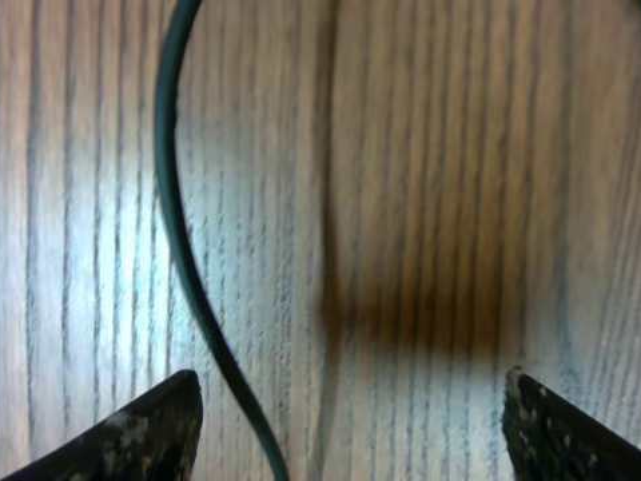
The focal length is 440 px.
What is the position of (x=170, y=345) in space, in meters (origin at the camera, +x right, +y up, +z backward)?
(-0.046, -0.032, -0.136)

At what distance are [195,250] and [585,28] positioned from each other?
0.12 meters

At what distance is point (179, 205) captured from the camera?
0.424 feet

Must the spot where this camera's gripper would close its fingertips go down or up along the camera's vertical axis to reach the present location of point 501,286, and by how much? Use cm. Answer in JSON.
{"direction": "up", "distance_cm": 2.1}

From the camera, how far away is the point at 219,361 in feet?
0.44

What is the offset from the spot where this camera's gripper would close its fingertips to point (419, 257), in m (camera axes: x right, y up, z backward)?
(0.020, 0.029, -0.023)

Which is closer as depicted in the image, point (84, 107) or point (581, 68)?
point (581, 68)

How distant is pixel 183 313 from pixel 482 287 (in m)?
0.09

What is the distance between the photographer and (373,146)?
11.6cm

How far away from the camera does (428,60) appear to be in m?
0.11

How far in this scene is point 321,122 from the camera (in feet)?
0.39

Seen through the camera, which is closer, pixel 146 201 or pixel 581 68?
pixel 581 68

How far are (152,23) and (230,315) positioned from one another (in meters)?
0.09

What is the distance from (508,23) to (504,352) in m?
0.09

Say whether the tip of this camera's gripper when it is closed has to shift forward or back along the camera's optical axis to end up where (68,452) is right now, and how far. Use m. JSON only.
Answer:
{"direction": "back", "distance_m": 0.033}

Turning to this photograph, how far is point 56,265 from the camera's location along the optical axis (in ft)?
0.46

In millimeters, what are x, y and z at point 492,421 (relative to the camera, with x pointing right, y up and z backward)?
(50, -52, -121)

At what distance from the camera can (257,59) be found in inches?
4.68

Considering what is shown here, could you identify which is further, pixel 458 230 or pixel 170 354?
pixel 170 354

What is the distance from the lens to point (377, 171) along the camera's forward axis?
4.60 inches

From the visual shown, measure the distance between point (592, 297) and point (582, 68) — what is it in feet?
0.20

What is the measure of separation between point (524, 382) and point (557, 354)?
39 mm

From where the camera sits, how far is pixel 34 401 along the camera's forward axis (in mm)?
149

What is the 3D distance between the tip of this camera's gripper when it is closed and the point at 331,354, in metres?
0.03

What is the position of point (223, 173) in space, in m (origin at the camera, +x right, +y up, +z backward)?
(-0.027, 0.019, -0.125)
